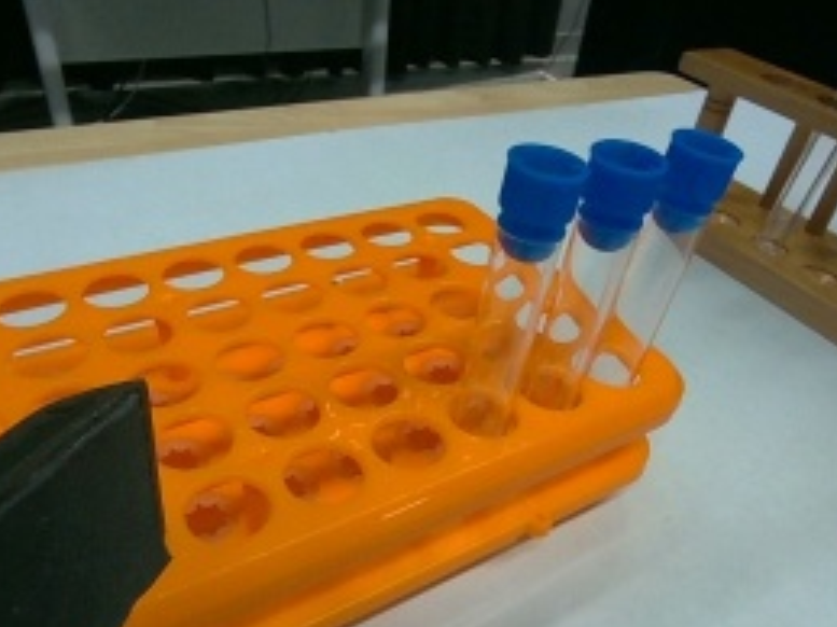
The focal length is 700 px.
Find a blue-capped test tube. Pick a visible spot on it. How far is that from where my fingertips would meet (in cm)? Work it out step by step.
Where the fingertips would meet: pixel (495, 429), depth ≈ 11.4 cm
Blue-capped test tube: pixel (547, 172), depth ≈ 13.8 cm
Forward = object depth - fingertip depth = 13.8 - 11.4 = 2.4 cm
Right of the fingertips ≈ 1.2 cm
Down from the fingertips ≈ -4.9 cm
Distance = √(forward² + right² + down²) = √(2.4² + 1.2² + (-4.9)²) = 5.6 cm
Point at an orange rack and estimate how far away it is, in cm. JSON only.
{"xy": [286, 328], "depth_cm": 19.7}
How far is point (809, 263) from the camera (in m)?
0.34
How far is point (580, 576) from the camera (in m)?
0.20
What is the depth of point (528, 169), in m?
0.13
